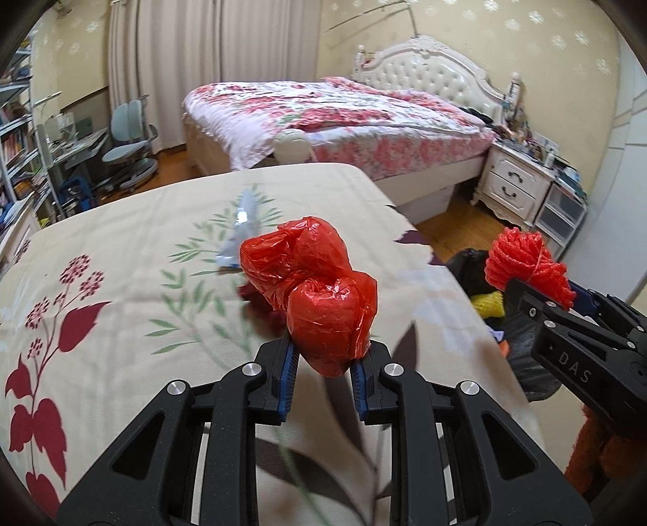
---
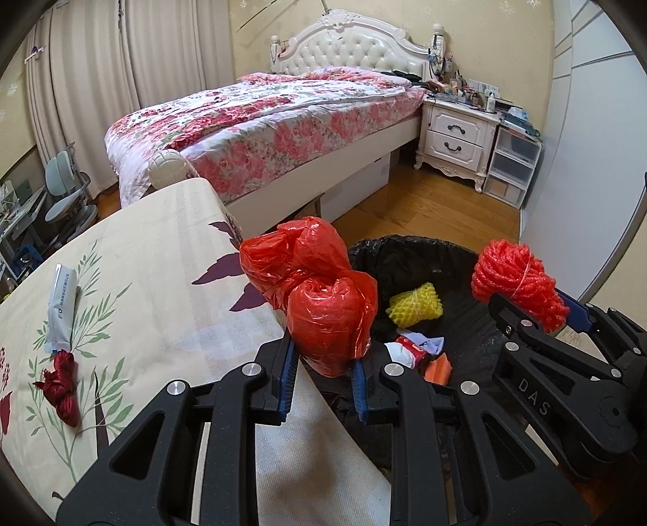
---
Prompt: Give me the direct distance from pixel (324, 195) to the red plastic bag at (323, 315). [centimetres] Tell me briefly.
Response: Roughly 104.5 centimeters in a straight line.

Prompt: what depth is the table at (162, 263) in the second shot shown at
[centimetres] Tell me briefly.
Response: 19.4 centimeters from the camera.

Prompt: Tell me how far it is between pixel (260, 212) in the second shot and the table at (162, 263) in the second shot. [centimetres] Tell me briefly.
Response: My estimate is 60.9 centimeters.

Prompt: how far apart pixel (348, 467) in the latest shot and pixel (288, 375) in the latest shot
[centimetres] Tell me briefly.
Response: I'd say 7.2 centimeters.

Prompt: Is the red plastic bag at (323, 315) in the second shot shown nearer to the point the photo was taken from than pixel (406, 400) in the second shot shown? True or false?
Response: False.

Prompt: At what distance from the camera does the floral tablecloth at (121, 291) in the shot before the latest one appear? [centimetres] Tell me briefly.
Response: Somewhere near 18.6 centimeters.

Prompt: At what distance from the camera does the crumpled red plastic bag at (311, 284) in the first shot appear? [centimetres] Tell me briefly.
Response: I'd say 9.6 centimeters.

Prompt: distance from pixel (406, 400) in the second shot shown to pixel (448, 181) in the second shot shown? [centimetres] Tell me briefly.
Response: 183.8 centimeters or so.

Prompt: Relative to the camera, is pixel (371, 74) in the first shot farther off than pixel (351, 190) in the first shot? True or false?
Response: True.

